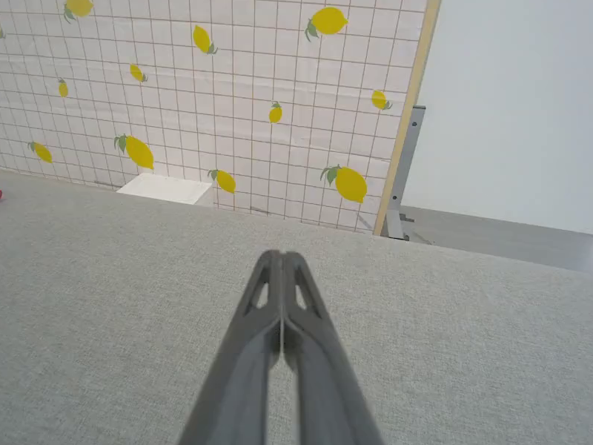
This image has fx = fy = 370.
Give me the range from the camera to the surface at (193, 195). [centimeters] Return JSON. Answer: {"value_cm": 92.0}
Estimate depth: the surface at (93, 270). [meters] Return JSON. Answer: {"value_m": 0.327}
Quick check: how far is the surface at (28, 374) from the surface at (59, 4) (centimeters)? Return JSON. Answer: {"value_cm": 92.6}
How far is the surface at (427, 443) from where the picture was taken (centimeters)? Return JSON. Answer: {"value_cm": 22.6}
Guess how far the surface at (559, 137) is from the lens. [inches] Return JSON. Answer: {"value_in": 37.2}
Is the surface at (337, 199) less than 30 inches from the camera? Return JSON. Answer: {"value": false}
